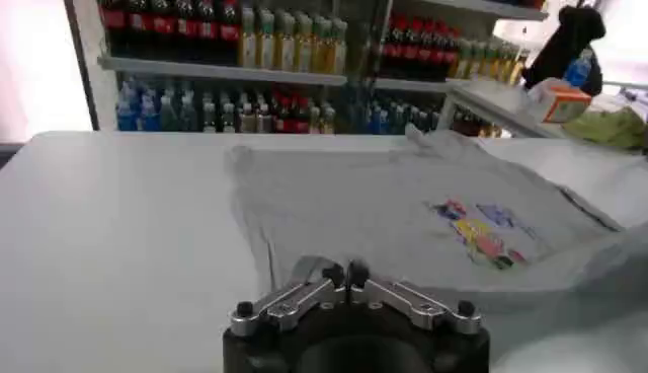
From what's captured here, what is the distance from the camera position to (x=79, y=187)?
0.41 meters

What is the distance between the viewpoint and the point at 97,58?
1.09 meters

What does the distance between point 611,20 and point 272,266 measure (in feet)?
10.49

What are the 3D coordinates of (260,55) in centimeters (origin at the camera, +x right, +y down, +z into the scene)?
(-24.2, -50.9, 125.3)

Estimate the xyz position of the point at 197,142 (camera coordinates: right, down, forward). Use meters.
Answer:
(-0.212, -0.080, 0.555)

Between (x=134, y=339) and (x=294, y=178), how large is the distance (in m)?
0.30

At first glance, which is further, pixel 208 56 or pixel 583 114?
pixel 208 56

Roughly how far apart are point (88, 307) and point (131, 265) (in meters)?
0.05

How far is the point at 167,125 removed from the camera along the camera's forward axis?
1.26 meters

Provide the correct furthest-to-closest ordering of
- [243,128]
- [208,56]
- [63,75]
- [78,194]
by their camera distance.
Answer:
[63,75], [243,128], [208,56], [78,194]

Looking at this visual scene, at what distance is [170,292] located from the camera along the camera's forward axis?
0.994 ft

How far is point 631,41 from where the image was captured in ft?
7.83

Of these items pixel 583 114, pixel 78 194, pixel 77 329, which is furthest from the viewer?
pixel 583 114

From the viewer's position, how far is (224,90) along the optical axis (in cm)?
143.6

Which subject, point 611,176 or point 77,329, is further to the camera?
point 611,176

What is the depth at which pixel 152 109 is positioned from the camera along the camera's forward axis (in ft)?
4.01

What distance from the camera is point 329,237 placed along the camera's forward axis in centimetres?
40.2

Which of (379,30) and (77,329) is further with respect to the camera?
(379,30)

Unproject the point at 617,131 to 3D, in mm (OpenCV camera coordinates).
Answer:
(818, -166, 929)

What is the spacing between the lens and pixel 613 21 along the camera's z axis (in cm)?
238.0

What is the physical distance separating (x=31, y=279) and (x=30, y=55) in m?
1.78

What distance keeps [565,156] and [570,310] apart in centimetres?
57.5

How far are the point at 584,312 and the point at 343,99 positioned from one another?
49.17 inches
